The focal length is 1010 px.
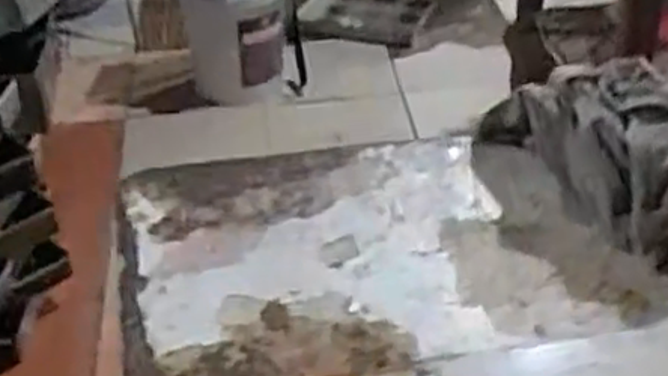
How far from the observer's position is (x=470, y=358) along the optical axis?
0.799m

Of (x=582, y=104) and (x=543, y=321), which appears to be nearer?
(x=543, y=321)

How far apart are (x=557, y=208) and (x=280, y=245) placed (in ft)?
0.850

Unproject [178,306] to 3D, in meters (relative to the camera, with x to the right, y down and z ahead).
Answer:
(-0.130, 0.099, 0.840)

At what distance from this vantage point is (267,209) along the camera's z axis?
950 millimetres

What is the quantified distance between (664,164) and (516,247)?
5.70 inches

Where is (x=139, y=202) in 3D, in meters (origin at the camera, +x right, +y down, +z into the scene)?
(-0.180, 0.013, 0.930)

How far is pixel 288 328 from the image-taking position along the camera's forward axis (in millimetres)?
831

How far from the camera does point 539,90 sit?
981 millimetres

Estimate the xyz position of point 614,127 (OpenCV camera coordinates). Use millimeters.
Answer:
(254, -55, 926)

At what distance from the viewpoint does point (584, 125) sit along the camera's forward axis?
94.2cm

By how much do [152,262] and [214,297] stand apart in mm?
73

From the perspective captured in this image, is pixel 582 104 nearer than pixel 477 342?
No

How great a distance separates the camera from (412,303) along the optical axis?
2.796ft

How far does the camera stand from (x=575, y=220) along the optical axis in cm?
92.6

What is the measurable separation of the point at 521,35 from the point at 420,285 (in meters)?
1.942

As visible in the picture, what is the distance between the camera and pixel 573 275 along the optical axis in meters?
0.880

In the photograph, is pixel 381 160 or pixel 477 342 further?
pixel 381 160

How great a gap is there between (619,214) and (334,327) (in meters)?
0.275

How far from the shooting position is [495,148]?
3.337 feet

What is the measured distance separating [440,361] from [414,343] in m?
0.034
